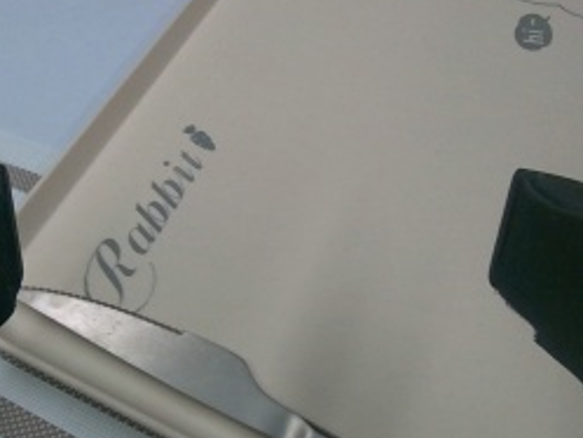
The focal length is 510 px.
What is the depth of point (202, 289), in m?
0.20
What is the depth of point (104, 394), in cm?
17.7
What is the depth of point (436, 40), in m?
0.28
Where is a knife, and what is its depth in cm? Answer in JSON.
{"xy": [183, 359], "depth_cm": 18.6}
